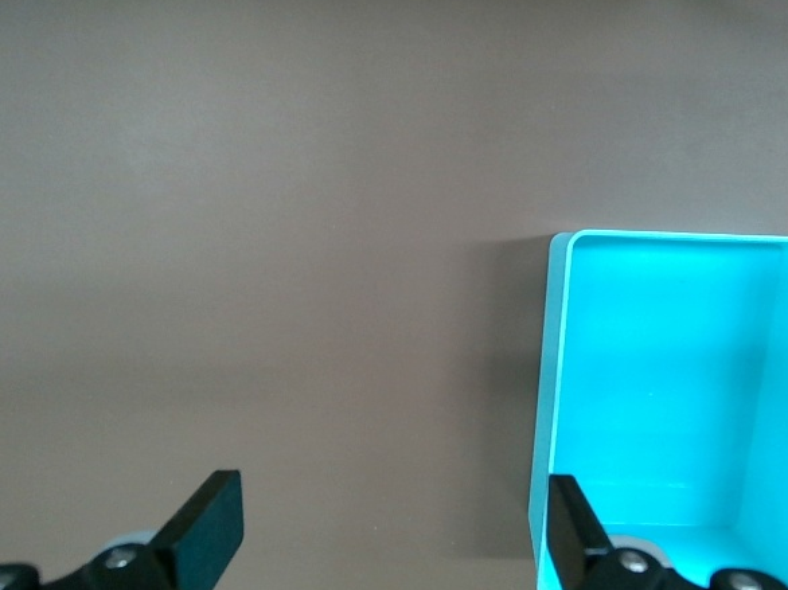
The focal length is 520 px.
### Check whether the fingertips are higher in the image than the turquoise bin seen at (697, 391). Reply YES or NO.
NO

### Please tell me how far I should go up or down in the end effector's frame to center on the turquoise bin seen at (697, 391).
Down by 0.074 m

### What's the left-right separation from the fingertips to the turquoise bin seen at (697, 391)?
Right by 0.274 m

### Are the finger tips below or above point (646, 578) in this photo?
Above

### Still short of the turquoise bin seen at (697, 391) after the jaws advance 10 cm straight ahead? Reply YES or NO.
YES

